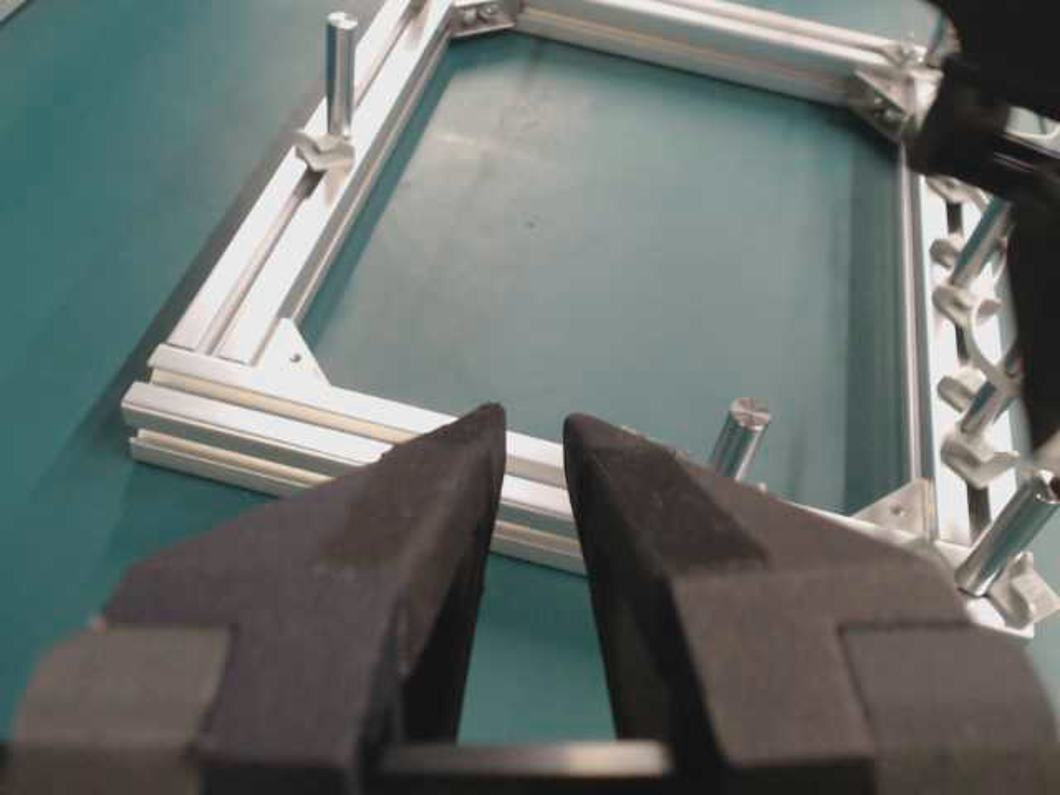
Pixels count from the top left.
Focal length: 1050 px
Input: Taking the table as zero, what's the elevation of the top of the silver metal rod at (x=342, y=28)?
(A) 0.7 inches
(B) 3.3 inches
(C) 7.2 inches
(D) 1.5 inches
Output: B
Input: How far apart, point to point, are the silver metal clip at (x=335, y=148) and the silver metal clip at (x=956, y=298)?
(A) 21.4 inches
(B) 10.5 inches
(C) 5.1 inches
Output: B
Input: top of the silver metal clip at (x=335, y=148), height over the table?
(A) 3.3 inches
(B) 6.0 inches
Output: A
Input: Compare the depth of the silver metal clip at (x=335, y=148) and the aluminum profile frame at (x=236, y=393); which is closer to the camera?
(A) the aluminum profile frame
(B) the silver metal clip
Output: A
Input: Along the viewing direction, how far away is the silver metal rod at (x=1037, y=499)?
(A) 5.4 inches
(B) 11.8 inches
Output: B
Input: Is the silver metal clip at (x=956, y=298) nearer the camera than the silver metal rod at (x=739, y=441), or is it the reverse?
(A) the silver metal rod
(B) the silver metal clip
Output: A
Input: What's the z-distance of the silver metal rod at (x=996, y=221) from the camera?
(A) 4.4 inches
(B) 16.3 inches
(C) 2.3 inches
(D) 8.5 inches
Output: B
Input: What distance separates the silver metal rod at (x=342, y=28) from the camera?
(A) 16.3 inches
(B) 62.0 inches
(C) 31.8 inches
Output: A
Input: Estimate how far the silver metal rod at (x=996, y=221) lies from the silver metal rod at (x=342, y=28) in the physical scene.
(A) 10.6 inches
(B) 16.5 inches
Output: A
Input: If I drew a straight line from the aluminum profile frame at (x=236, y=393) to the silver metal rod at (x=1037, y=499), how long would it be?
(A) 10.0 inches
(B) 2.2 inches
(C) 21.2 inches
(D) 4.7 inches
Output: A
